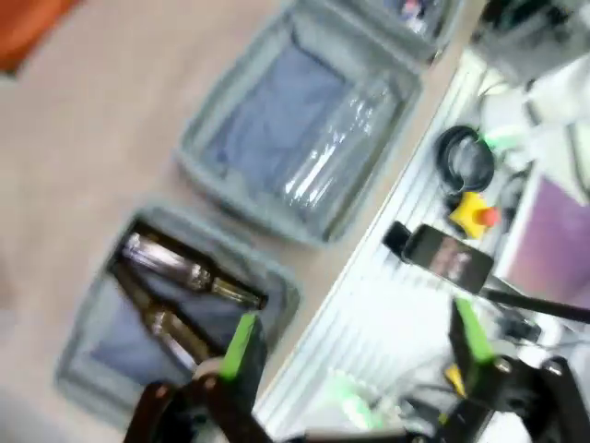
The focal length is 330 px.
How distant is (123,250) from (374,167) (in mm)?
320

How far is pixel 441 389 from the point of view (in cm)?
66.7

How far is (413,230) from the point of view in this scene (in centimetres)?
65.7

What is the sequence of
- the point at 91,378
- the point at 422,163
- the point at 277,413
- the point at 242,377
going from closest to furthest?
the point at 242,377 < the point at 91,378 < the point at 277,413 < the point at 422,163

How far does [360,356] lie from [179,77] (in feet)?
1.944

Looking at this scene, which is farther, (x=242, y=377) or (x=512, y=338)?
(x=512, y=338)

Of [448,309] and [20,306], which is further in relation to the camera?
[448,309]

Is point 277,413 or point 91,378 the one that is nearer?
point 91,378

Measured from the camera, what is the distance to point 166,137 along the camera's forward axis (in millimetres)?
414

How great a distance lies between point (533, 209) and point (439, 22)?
503mm

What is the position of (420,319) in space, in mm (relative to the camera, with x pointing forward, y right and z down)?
(661, 267, 198)

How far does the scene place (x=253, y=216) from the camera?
353 millimetres

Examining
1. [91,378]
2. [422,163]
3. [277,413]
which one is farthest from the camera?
[422,163]

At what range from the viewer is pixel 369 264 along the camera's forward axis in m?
0.634

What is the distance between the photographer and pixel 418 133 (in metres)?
0.502

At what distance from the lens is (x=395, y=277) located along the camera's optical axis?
0.649m

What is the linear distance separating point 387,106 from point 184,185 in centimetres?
31.4

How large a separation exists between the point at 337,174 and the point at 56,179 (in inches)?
15.63

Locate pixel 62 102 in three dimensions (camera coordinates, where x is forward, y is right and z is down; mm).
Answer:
(375, -336, -178)

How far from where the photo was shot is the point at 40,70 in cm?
36.2

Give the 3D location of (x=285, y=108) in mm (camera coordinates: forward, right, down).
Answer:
(446, -14, -164)

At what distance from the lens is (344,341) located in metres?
0.621

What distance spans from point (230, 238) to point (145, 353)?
211 mm
